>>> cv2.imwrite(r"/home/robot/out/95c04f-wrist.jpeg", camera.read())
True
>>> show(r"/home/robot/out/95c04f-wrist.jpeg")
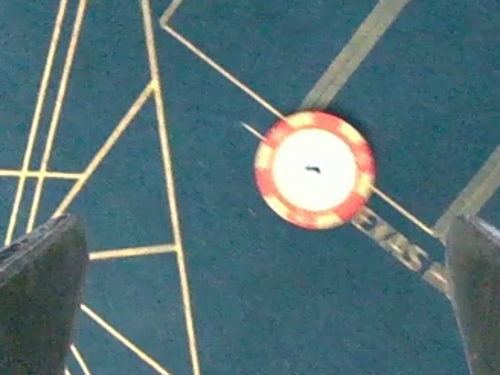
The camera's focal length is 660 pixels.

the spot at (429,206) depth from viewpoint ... 23 centimeters
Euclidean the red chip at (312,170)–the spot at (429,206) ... 4 centimeters
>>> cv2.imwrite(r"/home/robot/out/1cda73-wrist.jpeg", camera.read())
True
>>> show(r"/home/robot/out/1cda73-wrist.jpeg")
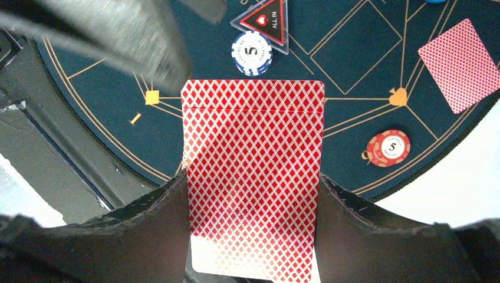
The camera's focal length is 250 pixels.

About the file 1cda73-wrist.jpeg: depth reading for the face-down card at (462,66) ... 28 centimeters
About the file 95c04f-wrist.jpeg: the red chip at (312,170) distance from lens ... 23 centimeters
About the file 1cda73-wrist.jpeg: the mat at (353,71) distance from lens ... 29 centimeters
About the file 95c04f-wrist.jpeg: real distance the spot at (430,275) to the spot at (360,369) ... 4 centimeters
